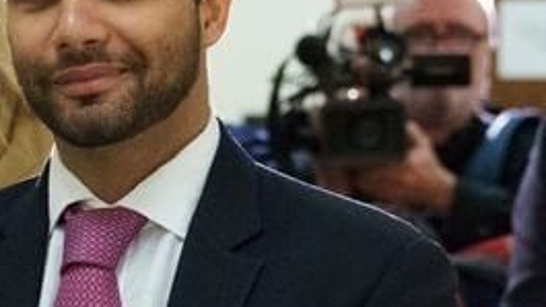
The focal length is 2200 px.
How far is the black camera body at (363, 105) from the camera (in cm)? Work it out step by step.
Edge pixels: (271, 81), (471, 81)
True size ≈ 30.6 cm
Size in the image = 471 − 271 = 200 px
Depth = focal length × true size ÷ size in the image = 2200 × 30.6 ÷ 200 = 336.6 cm
